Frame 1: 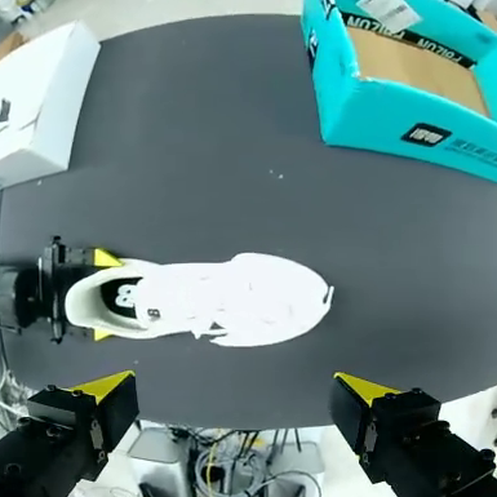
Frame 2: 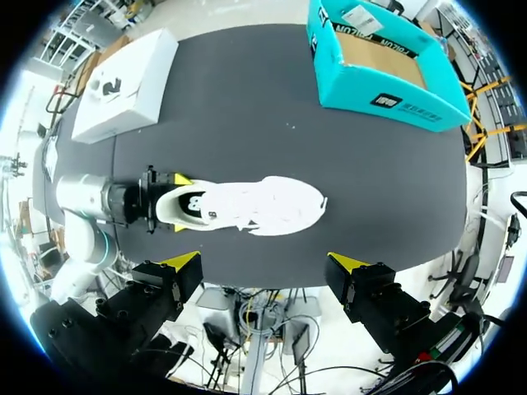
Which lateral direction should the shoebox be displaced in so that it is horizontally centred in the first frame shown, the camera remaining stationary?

Left.

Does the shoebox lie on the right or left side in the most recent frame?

Right.

